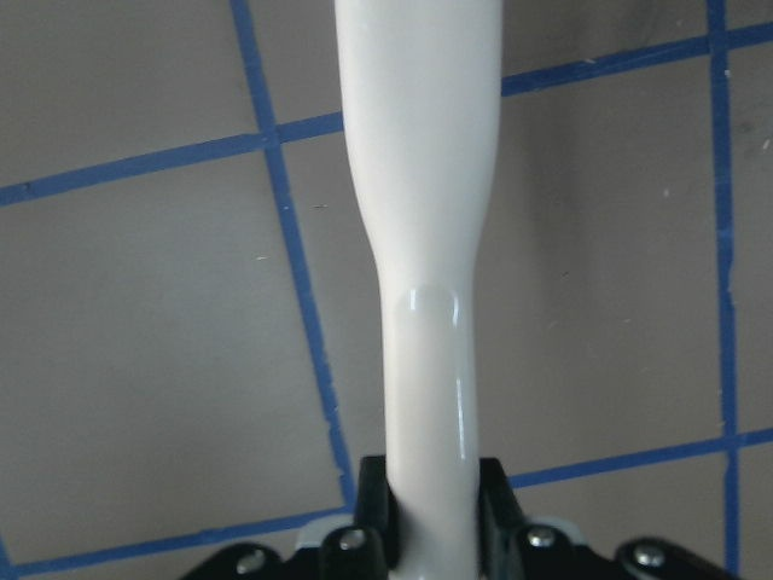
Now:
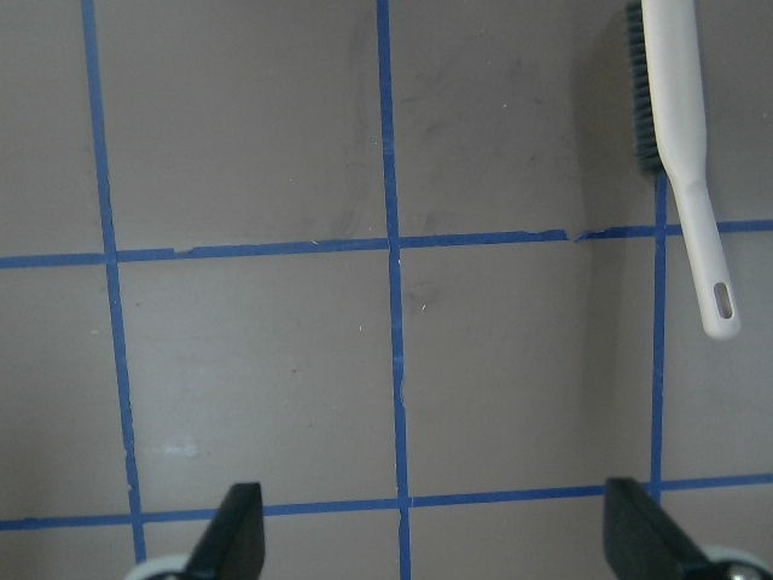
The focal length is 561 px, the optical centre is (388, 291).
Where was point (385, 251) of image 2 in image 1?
[705, 59]
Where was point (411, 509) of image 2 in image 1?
[742, 449]
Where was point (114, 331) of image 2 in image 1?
[288, 252]
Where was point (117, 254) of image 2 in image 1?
[279, 130]
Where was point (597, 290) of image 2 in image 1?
out of view
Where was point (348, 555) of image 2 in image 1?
[652, 521]
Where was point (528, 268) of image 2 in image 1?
out of view
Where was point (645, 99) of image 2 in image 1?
out of view
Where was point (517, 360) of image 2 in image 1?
out of view
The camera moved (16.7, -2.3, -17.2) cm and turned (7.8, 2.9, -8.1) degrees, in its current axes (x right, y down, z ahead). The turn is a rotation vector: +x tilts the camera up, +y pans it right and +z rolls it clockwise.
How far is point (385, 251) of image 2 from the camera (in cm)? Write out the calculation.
Same point in image 1: (705, 59)
Lens distortion: small
With the camera's turn undone = (705, 59) rotated by (-7.8, -2.9, 8.1) degrees = (679, 190)
Disparity in x = 679 − 385 = 294 px
Pixels from centre = 679 − 388 = 291 px
Depth = (focal length × move right − pixels from centre × move ahead) ÷ disparity = (561 × 16.7 − 291 × (-17.2)) ÷ 294 = (9368.7 − (-5005.2)) ÷ 294 = 14373.9 ÷ 294 = 48.9 cm
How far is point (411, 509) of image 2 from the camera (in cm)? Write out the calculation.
Same point in image 1: (742, 449)
Lens distortion: small
With the camera's turn undone = (742, 449) rotated by (-7.8, -2.9, 8.1) degrees = (690, 578)
Disparity in x = 690 − 411 = 279 px
Pixels from centre = 690 − 388 = 302 px
Depth = (focal length × move right − pixels from centre × move ahead) ÷ disparity = (561 × 16.7 − 302 × (-17.2)) ÷ 279 = (9368.7 − (-5194.4)) ÷ 279 = 14563.1 ÷ 279 = 52.2 cm
